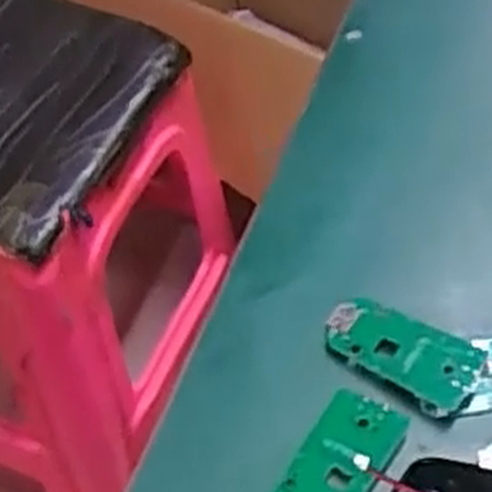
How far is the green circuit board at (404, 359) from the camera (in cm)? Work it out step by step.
Edges: (336, 306), (473, 394)
Actual size ~ 6.6 cm
Apparent size = sqrt((473 - 336)**2 + (394 - 306)**2) = 163 px
Focal length ~ 1020 px
Depth = focal length * actual size / apparent size = 1020 * 6.6 / 163 = 41.3 cm
